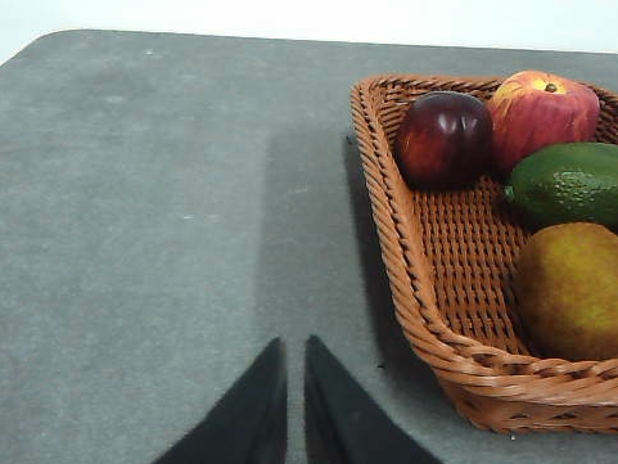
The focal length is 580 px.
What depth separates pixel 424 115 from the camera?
37.3 cm

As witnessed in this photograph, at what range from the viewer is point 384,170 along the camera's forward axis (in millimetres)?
311

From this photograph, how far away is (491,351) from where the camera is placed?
0.666 feet

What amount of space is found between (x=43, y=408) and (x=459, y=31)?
63.1cm

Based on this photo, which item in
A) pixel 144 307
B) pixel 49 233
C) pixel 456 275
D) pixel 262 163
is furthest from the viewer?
pixel 262 163

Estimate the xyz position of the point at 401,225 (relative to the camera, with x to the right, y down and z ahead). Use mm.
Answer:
(42, -3, 265)

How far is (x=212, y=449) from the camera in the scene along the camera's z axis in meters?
0.08

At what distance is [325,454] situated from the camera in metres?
0.09

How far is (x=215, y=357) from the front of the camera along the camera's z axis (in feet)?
0.91

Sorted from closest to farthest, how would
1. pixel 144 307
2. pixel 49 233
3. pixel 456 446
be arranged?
pixel 456 446, pixel 144 307, pixel 49 233

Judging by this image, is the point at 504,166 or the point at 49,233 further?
the point at 504,166

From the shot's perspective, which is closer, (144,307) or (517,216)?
(144,307)

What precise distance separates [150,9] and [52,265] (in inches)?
17.63

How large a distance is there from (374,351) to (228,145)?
0.24m

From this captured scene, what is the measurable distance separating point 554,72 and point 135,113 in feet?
1.50

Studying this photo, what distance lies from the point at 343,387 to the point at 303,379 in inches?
6.80

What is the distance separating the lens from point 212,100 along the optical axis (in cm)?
53.5

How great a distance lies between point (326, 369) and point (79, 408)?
18.1 centimetres

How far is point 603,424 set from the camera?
246 millimetres

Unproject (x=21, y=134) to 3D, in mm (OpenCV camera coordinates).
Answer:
(-227, -77, 455)

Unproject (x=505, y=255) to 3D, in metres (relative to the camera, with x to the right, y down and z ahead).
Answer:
(0.113, 0.013, 0.341)

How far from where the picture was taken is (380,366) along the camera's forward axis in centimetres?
27.8

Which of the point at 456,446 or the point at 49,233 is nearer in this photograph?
the point at 456,446
